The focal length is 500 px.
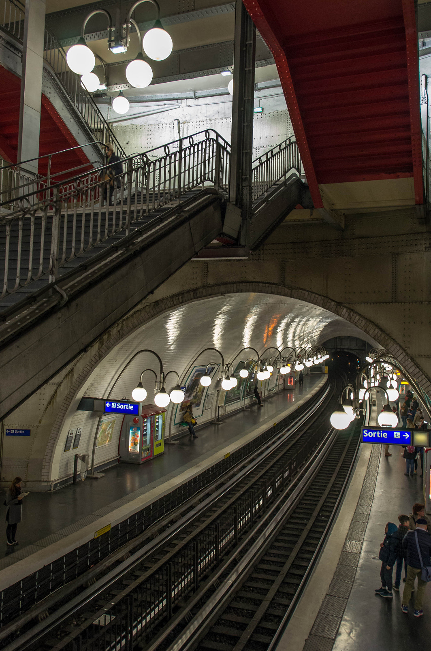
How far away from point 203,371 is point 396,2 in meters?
15.5

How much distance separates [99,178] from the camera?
11.7 meters

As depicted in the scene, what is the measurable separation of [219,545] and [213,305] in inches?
242

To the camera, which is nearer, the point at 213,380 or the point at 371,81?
the point at 371,81

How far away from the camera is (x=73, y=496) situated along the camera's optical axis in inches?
490

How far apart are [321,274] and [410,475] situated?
7921mm

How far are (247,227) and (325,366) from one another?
5339 centimetres

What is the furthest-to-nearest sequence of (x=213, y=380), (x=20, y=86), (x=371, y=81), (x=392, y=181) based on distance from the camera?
(x=213, y=380) > (x=20, y=86) > (x=392, y=181) > (x=371, y=81)

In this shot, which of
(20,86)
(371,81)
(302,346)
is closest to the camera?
(371,81)

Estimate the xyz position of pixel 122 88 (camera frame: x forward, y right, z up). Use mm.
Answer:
(13926, -2653, 6735)

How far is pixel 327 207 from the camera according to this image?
9.79 metres

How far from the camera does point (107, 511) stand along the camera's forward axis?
1121cm

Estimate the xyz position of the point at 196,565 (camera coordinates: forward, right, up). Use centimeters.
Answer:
(837, -31, -396)

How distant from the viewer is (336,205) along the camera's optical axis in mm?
10090

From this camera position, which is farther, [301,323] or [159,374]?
[301,323]

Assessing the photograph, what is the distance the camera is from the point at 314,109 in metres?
7.64

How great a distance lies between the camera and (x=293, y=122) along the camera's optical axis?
771 centimetres

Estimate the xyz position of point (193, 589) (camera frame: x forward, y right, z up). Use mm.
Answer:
(8333, -359, -4335)

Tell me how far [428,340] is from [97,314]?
23.0 feet

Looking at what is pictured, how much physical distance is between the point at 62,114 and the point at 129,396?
8.50 m

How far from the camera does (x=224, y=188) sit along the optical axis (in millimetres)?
8922

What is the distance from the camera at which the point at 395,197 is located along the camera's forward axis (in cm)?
965
